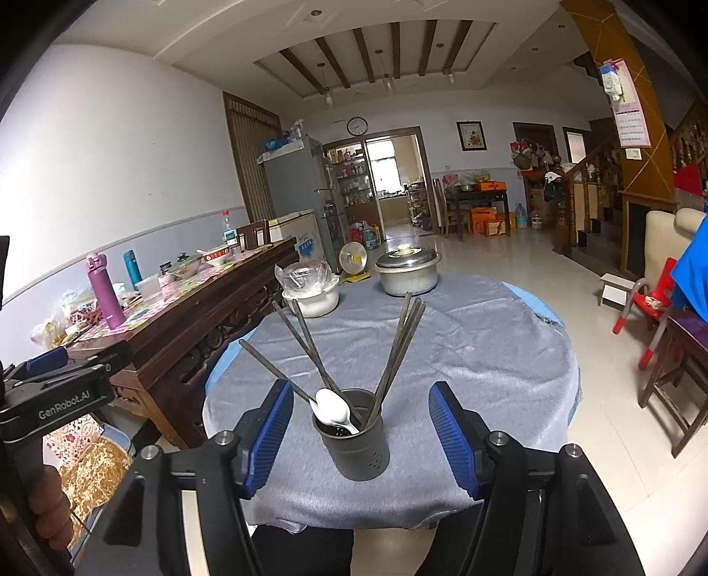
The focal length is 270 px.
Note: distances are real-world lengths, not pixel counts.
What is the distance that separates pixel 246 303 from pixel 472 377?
2.367ft

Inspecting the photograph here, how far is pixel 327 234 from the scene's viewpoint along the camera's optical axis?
3134 millimetres

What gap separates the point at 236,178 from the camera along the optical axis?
241.9cm

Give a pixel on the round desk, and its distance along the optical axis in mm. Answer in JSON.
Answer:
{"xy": [487, 350], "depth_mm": 492}

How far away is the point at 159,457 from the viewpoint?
0.06 metres

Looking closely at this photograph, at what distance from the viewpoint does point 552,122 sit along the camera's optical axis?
3.25 metres

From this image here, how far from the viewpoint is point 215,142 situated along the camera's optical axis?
6.579 feet

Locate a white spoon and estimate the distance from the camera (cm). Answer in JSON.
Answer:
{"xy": [334, 406], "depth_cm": 28.0}

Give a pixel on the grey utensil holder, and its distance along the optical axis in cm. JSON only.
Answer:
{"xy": [355, 440], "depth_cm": 26.5}

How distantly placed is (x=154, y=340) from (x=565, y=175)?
361.7 cm

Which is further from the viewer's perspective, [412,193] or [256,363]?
[412,193]

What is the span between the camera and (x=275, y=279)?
106.5cm

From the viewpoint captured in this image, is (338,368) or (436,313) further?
(436,313)

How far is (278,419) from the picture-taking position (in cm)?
9.8

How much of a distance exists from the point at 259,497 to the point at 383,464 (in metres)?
0.19

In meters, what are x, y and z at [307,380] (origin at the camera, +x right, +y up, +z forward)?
(-0.104, -0.138, 0.536)

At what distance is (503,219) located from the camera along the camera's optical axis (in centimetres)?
381.9

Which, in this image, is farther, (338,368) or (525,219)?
(525,219)

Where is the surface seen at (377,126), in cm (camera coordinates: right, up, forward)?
(33.8, 330.5, 401.6)

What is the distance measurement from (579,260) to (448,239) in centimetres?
215.5
